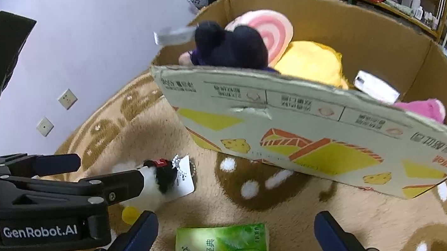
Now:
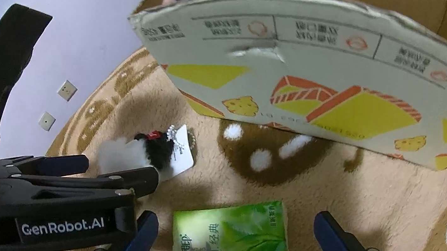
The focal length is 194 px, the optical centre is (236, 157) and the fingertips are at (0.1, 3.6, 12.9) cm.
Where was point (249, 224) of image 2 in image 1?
[238, 240]
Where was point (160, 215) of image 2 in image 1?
[164, 230]
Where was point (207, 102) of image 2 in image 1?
[208, 139]
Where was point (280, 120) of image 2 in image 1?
[268, 158]
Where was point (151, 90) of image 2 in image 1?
[157, 118]
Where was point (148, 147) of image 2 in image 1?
[158, 174]
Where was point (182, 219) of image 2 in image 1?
[183, 235]
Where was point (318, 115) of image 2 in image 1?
[298, 156]
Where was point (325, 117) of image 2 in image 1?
[304, 158]
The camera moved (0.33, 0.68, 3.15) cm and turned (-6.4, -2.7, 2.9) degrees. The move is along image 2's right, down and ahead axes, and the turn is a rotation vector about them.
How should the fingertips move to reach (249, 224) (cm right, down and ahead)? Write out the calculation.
In image 1: (238, 240)
Lens distortion: small
Corrected for the turn = (238, 240) rotated by (6.4, 2.7, -2.9) degrees = (250, 215)
Parallax in y = 215 - 224 = -9 px, too small to triangulate
Depth by eye ≈ 10.5 cm
Right of the camera = (x - centre x) · depth / focal length = (249 - 236) · 10.5 / 194 = 0.7 cm
Down from the camera = (y - centre y) · depth / focal length = (224 - 157) · 10.5 / 194 = 3.6 cm
From the fingertips = (right, down, depth) - fingertips = (0.7, 3.6, 10.5) - (0.1, 3.6, 12.9) = (0.6, 0.0, -2.4) cm
Would the fingertips close on that exact spot? yes
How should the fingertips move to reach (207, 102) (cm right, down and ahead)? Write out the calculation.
In image 1: (208, 139)
Lens distortion: too large to triangulate
Depth by eye ≈ 14.3 cm
Right of the camera ≈ -2.2 cm
Down from the camera ≈ -4.2 cm
From the fingertips = (right, down, depth) - fingertips = (-2.2, -4.2, 14.3) - (0.1, 3.6, 12.9) = (-2.3, -7.8, 1.4) cm
Would the fingertips close on that exact spot? no
